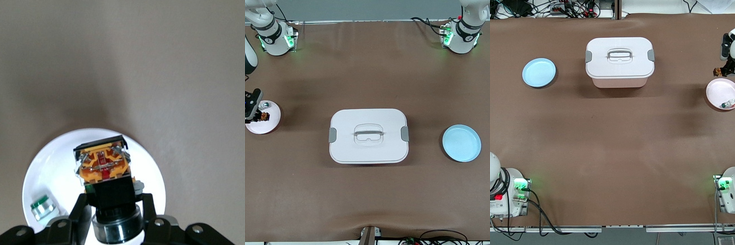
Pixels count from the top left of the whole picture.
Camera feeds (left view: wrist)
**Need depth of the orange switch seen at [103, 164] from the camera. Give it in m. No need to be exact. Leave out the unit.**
0.14

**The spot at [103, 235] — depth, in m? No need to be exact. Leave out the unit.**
0.14

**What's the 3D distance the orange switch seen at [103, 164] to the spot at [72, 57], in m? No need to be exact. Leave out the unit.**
0.19

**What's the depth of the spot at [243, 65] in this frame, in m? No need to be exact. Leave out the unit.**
0.28

